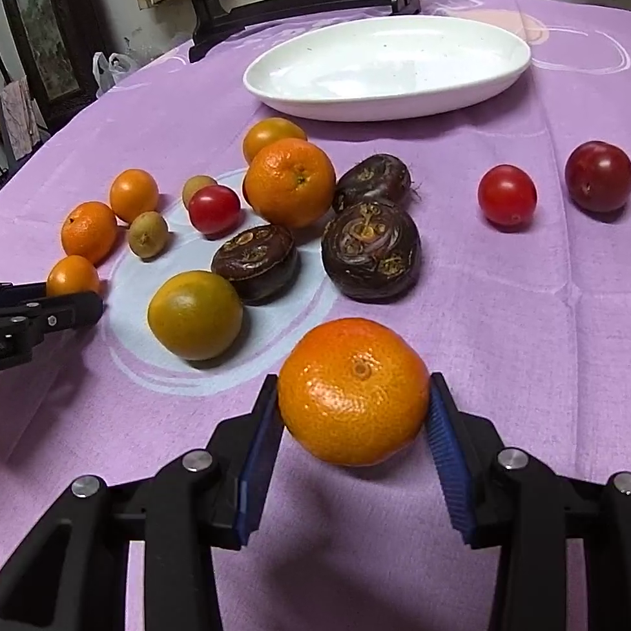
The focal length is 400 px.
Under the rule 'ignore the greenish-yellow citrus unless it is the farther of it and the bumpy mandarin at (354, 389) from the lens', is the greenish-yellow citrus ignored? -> No.
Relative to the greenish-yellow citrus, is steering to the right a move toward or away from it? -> Away from.
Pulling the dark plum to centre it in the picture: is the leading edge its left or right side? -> Left.
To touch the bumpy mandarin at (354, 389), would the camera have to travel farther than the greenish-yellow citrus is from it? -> No.
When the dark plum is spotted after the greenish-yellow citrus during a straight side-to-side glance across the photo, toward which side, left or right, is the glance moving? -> Right.
